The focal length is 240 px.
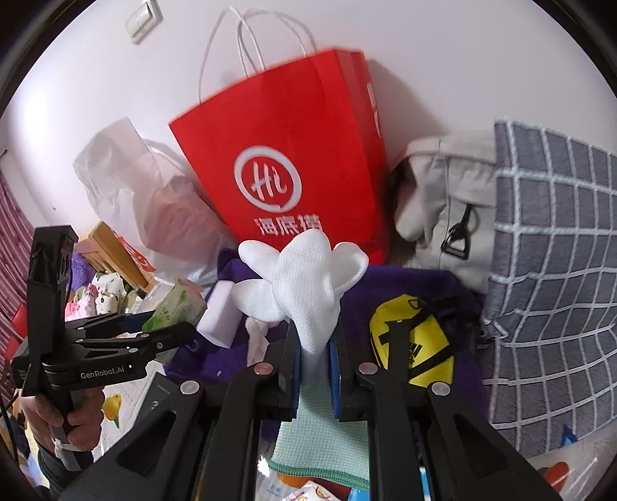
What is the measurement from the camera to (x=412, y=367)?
191 mm

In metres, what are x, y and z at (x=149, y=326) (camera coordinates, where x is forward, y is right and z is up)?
(0.186, -0.160, -0.063)

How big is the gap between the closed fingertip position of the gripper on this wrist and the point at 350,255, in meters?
0.049

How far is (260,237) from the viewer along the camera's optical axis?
0.335 metres

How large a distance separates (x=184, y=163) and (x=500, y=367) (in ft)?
1.890

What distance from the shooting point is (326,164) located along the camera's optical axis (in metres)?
0.217

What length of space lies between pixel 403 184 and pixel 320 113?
0.475 ft

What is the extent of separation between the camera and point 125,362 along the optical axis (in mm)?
108

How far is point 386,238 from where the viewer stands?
29.1 centimetres

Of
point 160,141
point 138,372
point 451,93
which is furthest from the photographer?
point 160,141

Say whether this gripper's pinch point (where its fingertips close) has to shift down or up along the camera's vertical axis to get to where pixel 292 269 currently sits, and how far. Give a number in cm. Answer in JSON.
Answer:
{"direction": "up", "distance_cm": 3.3}

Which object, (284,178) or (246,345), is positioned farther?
(246,345)

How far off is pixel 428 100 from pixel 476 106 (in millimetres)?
67

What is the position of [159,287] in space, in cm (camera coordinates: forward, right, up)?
(45.1, -34.4, -5.7)

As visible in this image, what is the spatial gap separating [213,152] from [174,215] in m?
0.135

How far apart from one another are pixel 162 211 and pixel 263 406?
1.117 feet

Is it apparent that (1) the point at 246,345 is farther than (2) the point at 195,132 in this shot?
Yes

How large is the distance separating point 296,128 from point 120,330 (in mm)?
263

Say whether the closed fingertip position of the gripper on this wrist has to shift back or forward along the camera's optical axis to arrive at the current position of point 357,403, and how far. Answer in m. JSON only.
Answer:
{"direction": "back", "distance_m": 0.063}

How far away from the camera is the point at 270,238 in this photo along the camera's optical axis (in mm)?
326

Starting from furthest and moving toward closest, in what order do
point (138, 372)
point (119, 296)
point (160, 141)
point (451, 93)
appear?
point (119, 296) → point (160, 141) → point (451, 93) → point (138, 372)

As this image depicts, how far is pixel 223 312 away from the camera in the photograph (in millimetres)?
282

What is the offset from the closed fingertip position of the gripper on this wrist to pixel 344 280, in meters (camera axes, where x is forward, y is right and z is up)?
(0.006, 0.017, 0.026)

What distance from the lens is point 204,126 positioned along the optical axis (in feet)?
0.716

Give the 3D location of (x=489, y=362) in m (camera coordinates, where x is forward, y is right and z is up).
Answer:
(0.161, 0.164, -0.093)

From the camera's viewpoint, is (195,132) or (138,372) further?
(195,132)

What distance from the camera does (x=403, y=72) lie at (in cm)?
20.5
